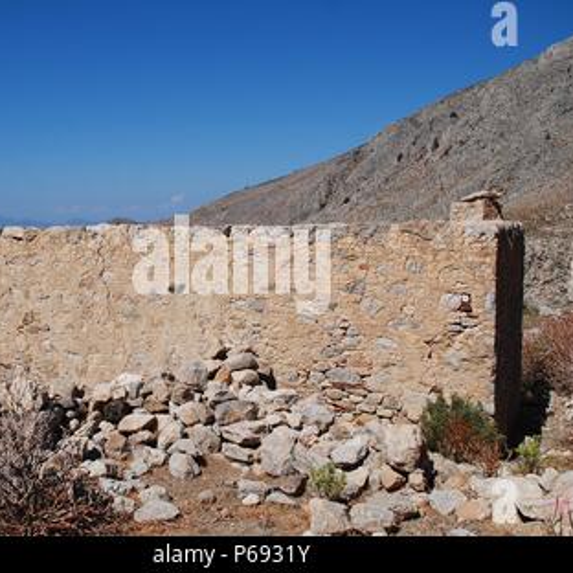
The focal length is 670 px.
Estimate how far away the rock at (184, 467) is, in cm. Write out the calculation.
Opposite edges: (167, 466), (199, 466)
True size ≈ 29.3 cm
Size in pixels = 199 − 167 = 32 px
Depth = focal length × true size / size in pixels = 670 × 29.3 / 32 = 613.5 cm
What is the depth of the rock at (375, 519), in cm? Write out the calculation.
Opposite edges: (349, 517), (396, 517)
True size ≈ 34.7 cm
Size in pixels = 396 − 349 = 47 px
Depth = focal length × true size / size in pixels = 670 × 34.7 / 47 = 494.7 cm
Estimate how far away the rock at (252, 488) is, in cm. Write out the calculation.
Opposite edges: (236, 487), (269, 488)
True size ≈ 28.3 cm
Size in pixels = √((269 − 236)² + (488 − 487)²) = 33 px
Depth = focal length × true size / size in pixels = 670 × 28.3 / 33 = 574.6 cm
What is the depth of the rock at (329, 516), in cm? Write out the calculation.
Opposite edges: (308, 516), (348, 517)
True size ≈ 29.9 cm
Size in pixels = √((348 − 308)² + (517 − 516)²) = 40 px
Depth = focal length × true size / size in pixels = 670 × 29.9 / 40 = 500.8 cm
